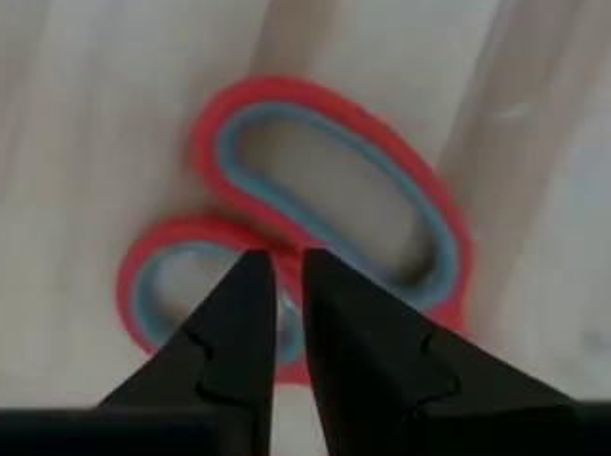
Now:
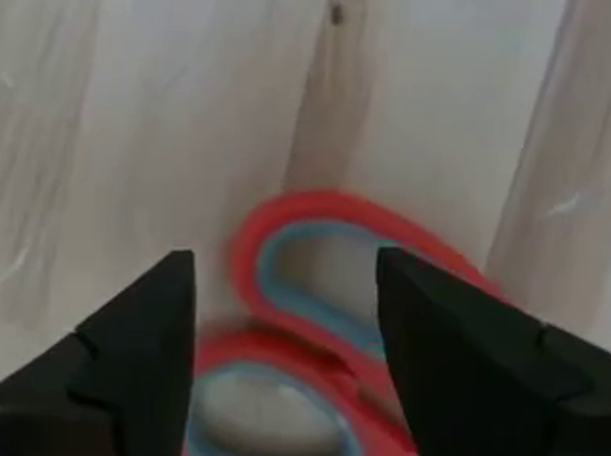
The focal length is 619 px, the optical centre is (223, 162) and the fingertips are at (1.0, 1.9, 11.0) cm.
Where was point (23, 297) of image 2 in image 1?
out of view
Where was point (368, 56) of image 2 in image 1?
out of view
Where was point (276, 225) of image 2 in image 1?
[238, 108]
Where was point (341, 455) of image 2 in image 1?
[286, 334]
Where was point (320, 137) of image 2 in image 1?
[288, 27]
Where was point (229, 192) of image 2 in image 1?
[191, 72]
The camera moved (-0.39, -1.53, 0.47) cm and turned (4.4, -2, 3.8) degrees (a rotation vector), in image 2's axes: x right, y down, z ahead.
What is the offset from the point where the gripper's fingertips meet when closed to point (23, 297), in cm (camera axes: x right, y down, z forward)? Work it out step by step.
Same point in image 1: out of view, so can't triangulate
Depth ≈ 15.2 cm
Right of the camera = (x − centre x) × depth ÷ focal length = (23 − 223) × 15.2 ÷ 619 = -4.9 cm
Down from the camera = (y − centre y) × depth ÷ focal length = (297 − 162) × 15.2 ÷ 619 = 3.3 cm
Offset = (right, down, depth) − fingertips = (-4.9, 3.3, 15.2) − (1.0, 1.9, 11.0) = (-5.9, 1.4, 4.2) cm
Would closing now pinch that exact spot? no
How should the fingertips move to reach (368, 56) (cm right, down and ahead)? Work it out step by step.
Same point in image 1: out of view, so can't triangulate
Depth ≈ 13.8 cm
Right of the camera = (x − centre x) × depth ÷ focal length = (368 − 223) × 13.8 ÷ 619 = 3.2 cm
Down from the camera = (y − centre y) × depth ÷ focal length = (56 − 162) × 13.8 ÷ 619 = -2.4 cm
Offset = (right, down, depth) − fingertips = (3.2, -2.4, 13.8) − (1.0, 1.9, 11.0) = (2.2, -4.3, 2.8) cm
Would closing now pinch that exact spot? no
